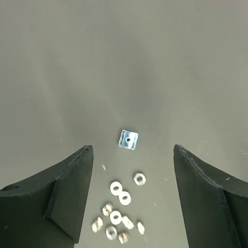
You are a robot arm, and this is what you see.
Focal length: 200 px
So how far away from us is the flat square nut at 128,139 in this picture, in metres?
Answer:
0.241 metres
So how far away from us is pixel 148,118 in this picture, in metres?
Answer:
0.245 metres
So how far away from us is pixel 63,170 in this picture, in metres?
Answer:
0.097 metres
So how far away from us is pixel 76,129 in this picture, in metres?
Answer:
0.238 metres
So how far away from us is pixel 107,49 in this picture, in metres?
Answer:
0.235 metres
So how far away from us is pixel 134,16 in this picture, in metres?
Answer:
0.236 metres
